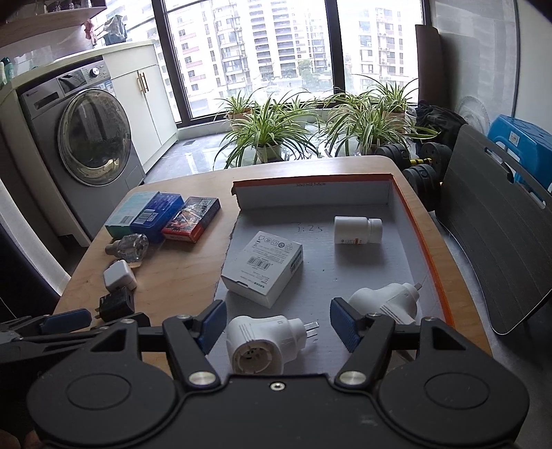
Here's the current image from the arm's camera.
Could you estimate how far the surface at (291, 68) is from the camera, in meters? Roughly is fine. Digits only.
1.52
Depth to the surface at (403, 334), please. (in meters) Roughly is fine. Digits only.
0.08
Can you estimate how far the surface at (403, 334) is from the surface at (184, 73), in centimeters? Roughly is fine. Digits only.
212
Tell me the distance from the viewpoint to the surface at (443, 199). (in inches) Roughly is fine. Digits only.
31
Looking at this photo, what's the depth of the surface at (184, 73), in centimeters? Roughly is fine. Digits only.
156
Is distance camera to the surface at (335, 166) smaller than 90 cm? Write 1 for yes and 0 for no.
1
